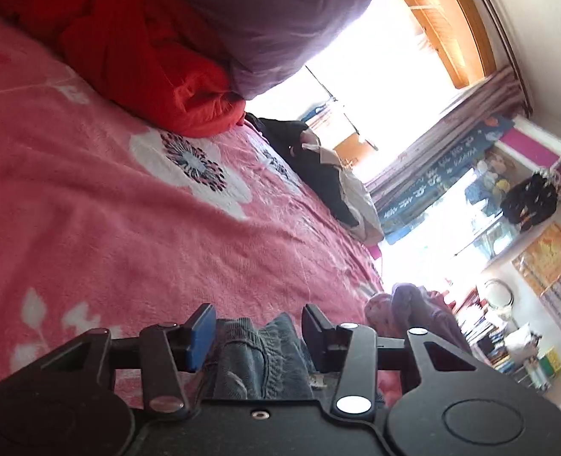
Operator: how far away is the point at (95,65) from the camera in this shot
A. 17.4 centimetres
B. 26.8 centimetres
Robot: B
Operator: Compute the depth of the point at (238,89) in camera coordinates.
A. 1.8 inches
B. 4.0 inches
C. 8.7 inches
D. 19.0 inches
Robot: D
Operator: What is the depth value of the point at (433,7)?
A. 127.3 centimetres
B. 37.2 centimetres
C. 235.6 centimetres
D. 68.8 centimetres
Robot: C
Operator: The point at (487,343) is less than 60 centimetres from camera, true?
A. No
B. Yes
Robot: A
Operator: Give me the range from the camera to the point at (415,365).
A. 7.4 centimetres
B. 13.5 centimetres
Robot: A
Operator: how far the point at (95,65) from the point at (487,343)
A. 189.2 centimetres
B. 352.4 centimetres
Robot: A
